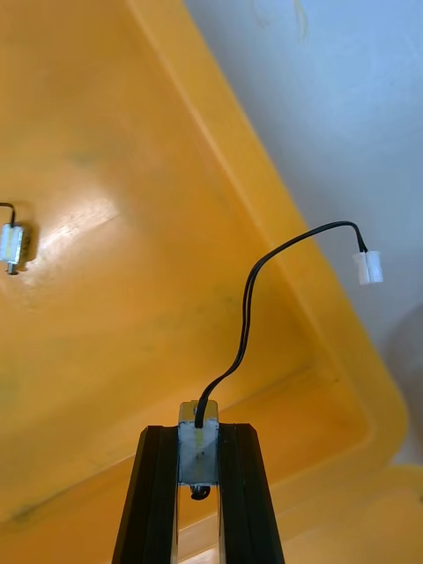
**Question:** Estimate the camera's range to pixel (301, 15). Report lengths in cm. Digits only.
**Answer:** 17.0

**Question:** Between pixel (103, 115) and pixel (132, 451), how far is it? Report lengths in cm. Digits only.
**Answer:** 20.4

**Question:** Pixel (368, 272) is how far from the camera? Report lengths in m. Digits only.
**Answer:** 0.198

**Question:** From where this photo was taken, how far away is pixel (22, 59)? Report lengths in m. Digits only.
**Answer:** 0.176

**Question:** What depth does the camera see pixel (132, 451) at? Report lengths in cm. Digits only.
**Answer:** 22.5

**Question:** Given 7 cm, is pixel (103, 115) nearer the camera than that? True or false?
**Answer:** false

